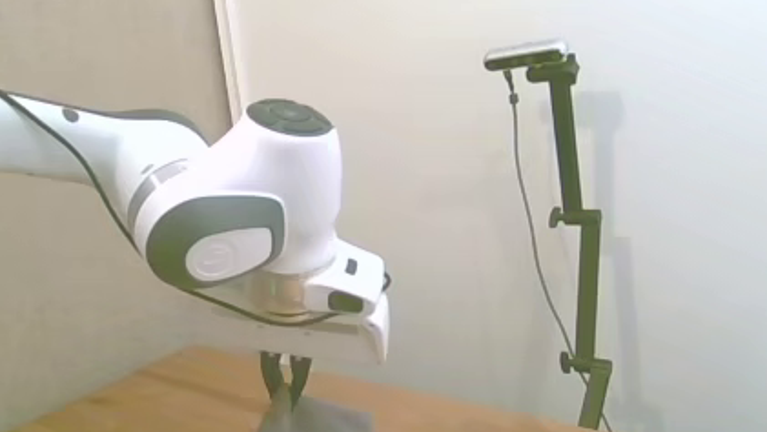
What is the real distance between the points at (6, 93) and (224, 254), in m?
0.203
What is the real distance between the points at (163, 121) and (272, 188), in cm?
13.1
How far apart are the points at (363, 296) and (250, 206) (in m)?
0.147
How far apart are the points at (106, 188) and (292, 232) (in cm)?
16.6
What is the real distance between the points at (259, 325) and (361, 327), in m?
0.099
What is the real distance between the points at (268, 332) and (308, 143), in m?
0.220
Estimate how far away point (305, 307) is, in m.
0.636
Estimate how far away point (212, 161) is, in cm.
54.4
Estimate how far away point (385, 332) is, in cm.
66.1
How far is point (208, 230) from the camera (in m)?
0.525
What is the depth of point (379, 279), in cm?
64.8
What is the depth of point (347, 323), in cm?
67.2
